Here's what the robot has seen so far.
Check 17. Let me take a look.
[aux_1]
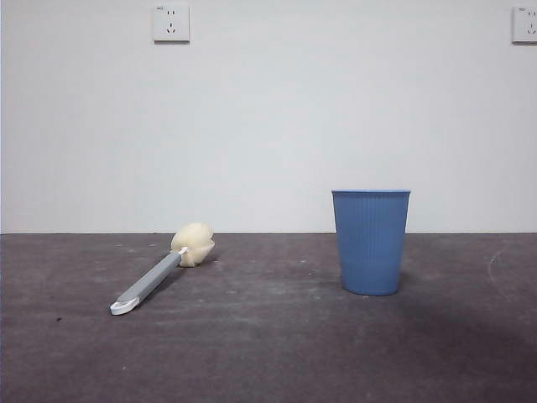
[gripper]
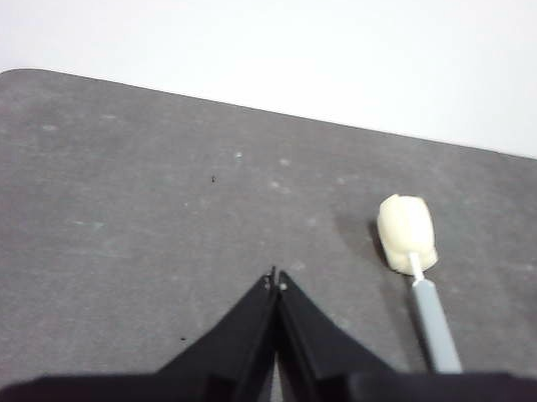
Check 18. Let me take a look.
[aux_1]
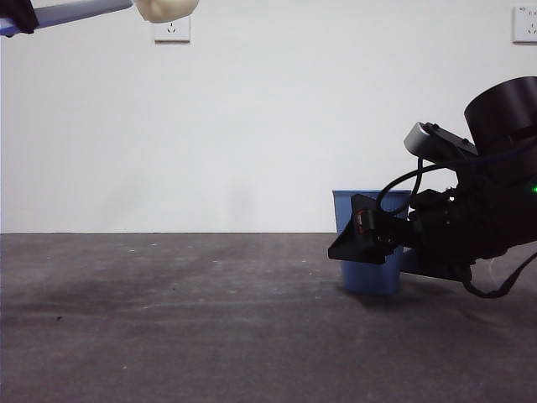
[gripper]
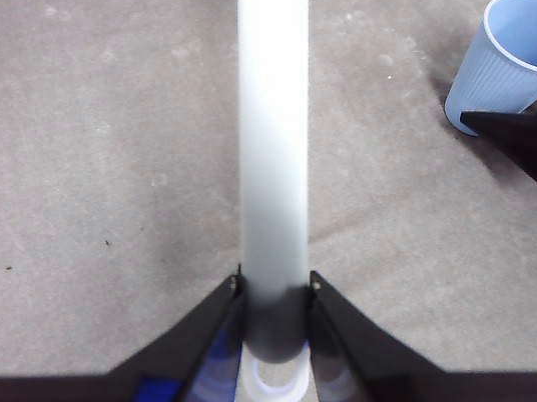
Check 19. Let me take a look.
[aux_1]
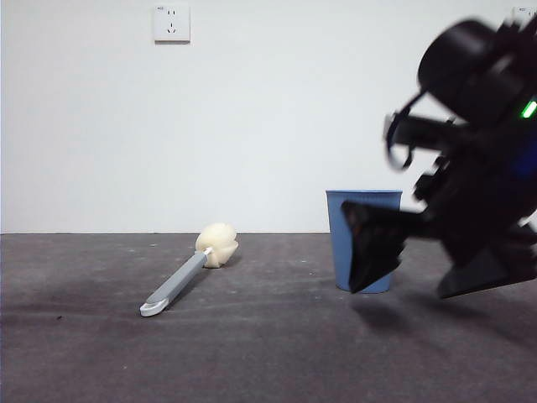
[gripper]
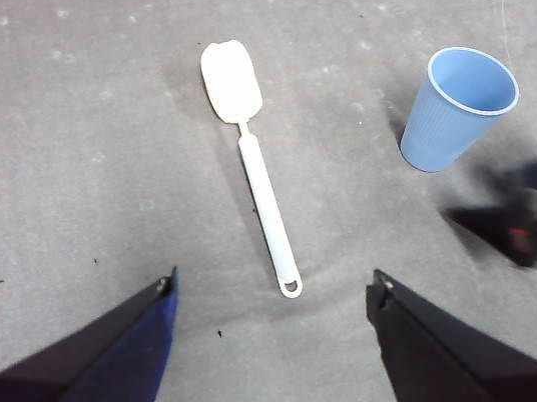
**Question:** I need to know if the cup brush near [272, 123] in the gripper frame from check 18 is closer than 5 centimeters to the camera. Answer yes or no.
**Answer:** No.

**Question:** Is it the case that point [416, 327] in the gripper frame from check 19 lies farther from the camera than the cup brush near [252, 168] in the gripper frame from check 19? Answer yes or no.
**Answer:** No.

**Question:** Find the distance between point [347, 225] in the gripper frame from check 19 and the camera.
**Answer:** Approx. 43.9 centimeters.

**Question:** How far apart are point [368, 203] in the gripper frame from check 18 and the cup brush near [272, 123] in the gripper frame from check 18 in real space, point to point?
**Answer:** Approx. 29.9 centimeters.

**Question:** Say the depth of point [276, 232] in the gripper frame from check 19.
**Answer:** Approx. 40.8 centimeters.

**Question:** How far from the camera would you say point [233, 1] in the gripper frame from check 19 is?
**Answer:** Approx. 61.4 centimeters.

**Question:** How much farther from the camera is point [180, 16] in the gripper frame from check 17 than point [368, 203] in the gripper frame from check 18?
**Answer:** 32.4 centimeters.

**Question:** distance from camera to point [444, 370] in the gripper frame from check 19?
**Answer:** Approx. 8.9 centimeters.

